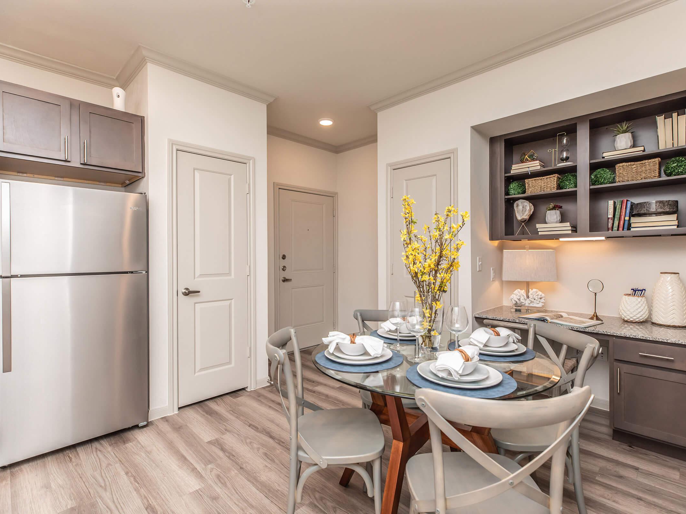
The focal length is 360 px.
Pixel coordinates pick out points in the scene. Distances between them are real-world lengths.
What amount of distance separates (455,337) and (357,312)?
941mm

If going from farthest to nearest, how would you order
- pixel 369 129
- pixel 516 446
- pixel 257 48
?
pixel 369 129 → pixel 257 48 → pixel 516 446

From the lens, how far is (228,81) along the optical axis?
323cm

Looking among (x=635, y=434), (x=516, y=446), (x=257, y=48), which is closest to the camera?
(x=516, y=446)

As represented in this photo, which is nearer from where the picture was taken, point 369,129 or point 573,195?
point 573,195

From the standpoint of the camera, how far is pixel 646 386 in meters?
2.25

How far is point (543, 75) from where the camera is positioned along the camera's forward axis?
2.65 meters

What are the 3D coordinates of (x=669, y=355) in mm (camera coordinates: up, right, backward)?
(-597, 1977, -2163)

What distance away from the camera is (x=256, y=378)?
11.3ft

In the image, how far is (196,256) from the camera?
10.1 feet

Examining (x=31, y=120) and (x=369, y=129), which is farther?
(x=369, y=129)

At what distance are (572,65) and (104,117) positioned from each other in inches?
133

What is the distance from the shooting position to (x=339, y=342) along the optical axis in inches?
66.5

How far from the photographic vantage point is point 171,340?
292 cm

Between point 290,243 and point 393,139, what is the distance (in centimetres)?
186

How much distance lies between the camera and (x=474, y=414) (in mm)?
960

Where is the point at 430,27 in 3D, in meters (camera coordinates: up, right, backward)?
(1.59, 0.61, -2.51)

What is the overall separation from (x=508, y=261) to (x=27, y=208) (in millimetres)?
3470

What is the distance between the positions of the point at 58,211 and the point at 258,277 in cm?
160

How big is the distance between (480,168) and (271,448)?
275 cm

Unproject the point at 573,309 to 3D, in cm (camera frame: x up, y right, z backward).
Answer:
(-45, 198, -307)

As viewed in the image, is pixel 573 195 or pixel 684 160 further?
pixel 573 195

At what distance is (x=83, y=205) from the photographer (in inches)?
94.7
